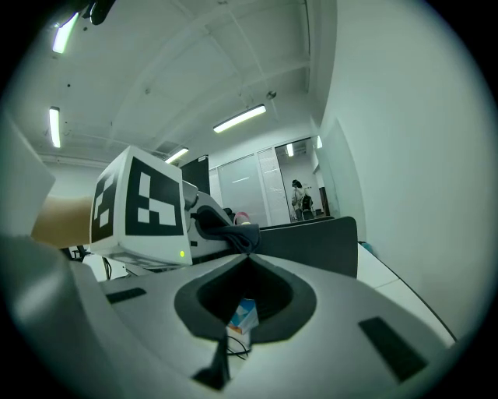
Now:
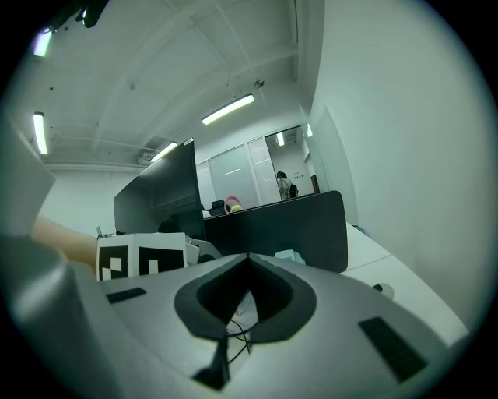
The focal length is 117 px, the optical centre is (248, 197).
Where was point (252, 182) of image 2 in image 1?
[260, 192]
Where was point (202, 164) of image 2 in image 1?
[212, 170]
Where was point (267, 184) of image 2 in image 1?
[275, 194]
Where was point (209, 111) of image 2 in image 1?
[221, 120]
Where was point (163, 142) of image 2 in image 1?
[174, 147]
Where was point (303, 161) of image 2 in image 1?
[311, 172]
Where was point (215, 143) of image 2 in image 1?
[225, 151]
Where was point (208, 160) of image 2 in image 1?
[218, 167]
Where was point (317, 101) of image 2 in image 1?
[328, 113]
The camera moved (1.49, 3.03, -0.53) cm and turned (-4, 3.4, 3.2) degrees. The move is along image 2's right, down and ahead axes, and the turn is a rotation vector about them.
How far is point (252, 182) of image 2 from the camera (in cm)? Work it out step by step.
In image 1: (260, 192)
Lens distortion: small
With the camera's turn undone = (260, 192) rotated by (4, -3.4, -3.2) degrees = (253, 183)
Disparity in x = 253 - 252 = 1 px, too small to triangulate
Depth by eye ≈ 273.4 cm
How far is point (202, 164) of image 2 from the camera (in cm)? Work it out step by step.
In image 1: (212, 170)
Lens distortion: small
With the camera's turn undone = (212, 170) rotated by (4, -3.4, -3.2) degrees = (202, 163)
Disparity in y = 163 - 164 = -1 px, too small to triangulate
Depth by eye ≈ 318.8 cm
